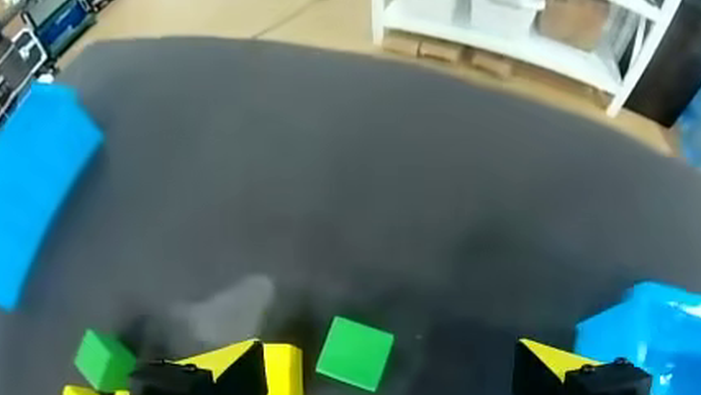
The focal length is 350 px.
gripper opening for the green cube: 0.031 metres
